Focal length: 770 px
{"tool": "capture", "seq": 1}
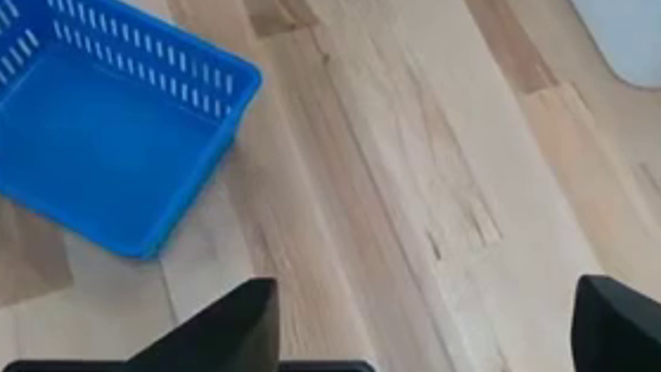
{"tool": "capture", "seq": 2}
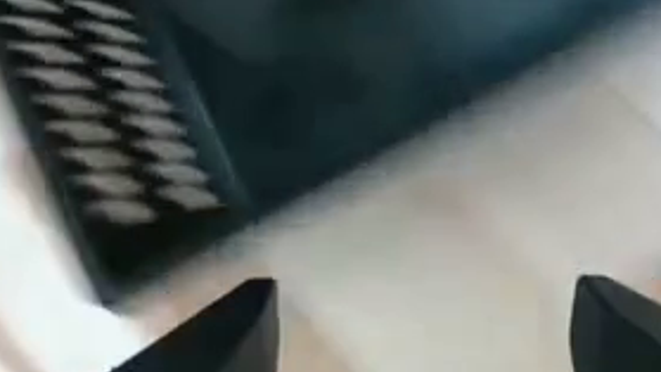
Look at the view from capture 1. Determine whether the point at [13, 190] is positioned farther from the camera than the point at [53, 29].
no
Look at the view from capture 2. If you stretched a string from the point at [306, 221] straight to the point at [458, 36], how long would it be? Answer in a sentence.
The vector from the point at [306, 221] to the point at [458, 36] has a length of 63 mm.
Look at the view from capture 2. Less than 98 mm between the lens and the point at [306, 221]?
no
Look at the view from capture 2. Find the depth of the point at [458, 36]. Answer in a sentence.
The point at [458, 36] lies at roughly 191 mm from the camera.
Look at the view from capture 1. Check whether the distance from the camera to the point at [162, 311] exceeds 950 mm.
no
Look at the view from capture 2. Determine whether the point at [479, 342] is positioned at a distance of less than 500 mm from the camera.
yes
